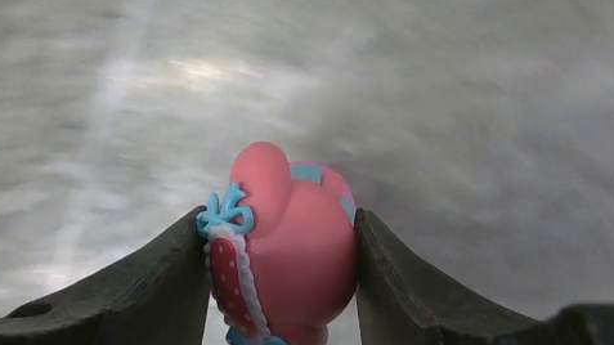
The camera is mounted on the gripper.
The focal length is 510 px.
The breadth of the pink toy near <281, 247> is about 4.4 centimeters.
Seen from the camera, the pink toy near <281, 247> lies at a depth of 12.2 centimeters.
